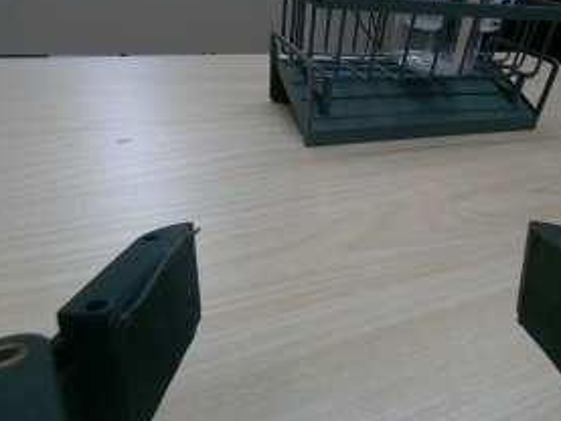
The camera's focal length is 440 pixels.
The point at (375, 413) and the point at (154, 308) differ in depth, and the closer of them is the point at (154, 308).
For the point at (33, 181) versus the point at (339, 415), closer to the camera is the point at (339, 415).
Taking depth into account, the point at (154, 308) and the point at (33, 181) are 23 cm apart.
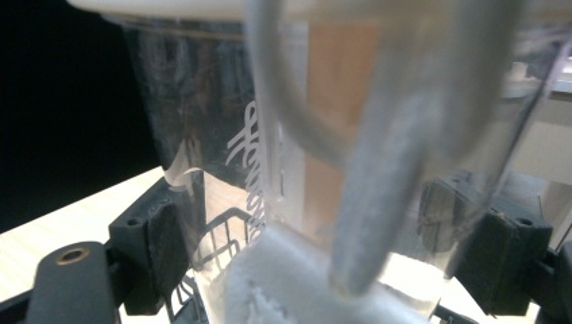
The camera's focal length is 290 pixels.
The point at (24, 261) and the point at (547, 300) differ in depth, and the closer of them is the point at (547, 300).
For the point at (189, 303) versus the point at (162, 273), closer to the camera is the point at (162, 273).
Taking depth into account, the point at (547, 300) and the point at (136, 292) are 9 cm apart.
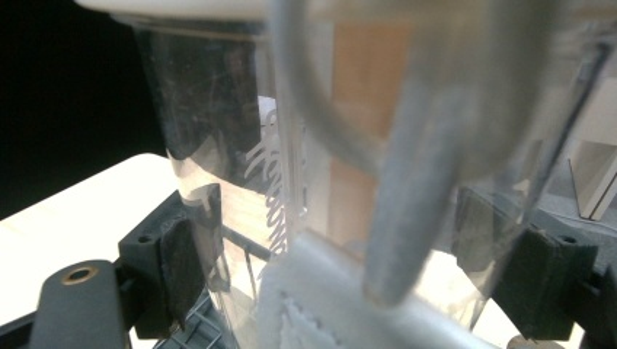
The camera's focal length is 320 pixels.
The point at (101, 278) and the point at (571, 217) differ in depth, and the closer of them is the point at (101, 278).
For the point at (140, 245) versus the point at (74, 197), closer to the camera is the point at (140, 245).
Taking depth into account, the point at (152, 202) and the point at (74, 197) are 11 cm apart.
